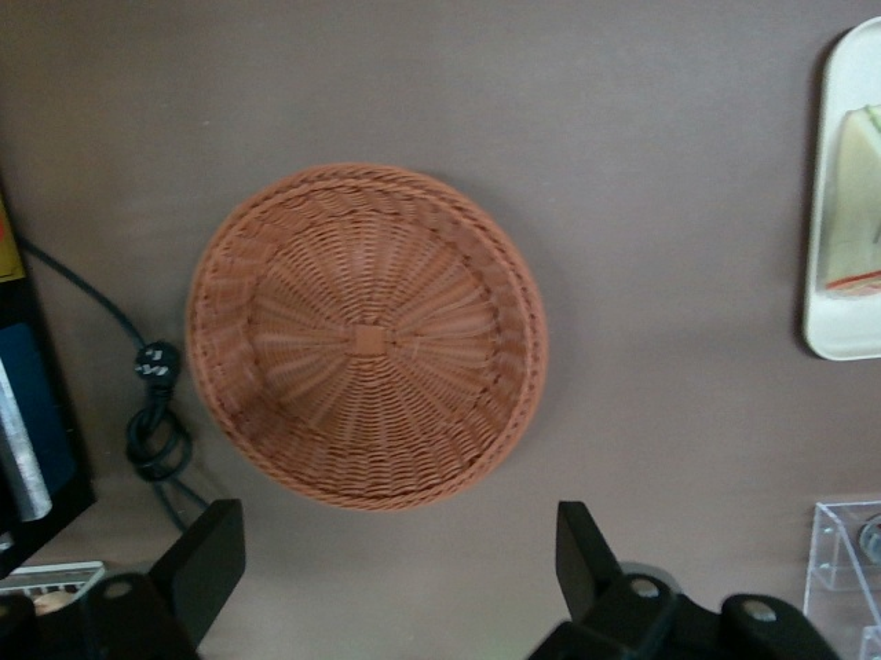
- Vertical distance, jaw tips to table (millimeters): 321
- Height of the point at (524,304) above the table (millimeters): 58
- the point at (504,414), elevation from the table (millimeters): 45
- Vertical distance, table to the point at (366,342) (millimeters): 16
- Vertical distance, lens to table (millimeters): 462
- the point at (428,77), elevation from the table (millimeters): 0
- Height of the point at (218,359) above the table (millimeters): 42
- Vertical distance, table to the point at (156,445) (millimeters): 0
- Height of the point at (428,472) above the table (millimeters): 40
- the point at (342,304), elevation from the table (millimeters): 16
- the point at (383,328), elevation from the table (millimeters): 17
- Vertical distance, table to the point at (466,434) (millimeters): 28
